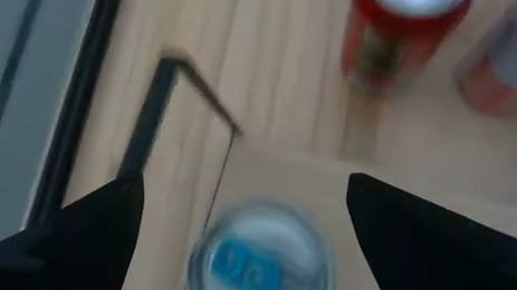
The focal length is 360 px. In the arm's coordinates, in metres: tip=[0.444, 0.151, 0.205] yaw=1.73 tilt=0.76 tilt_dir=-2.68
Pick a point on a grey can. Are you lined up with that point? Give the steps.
Grey can: at (260, 269)
Spot straight below the gripper: (263, 203)
Offset right in the image ≈ -0.002 m
Offset up in the image ≈ -0.022 m
Image right, in the arm's axes = (cos(yaw), sin(yaw)) = (cos(1.73), sin(1.73)) = (-0.159, 0.987)
Image up, in the arm's axes = (-sin(yaw), cos(yaw)) = (-0.987, -0.159)
Move = offset right × image right + offset up × image up = -0.002 × (-0.159, 0.987) + (-0.022) × (-0.987, -0.159) = (0.022, 0.002) m
Goal = tip + move = (0.444, 0.151) + (0.022, 0.002) = (0.466, 0.153) m
Length of the move = √(0.022² + 0.002²) = 0.022 m
Lined up (within 0.02 m)? 0.022 ≥ 0.02, so no
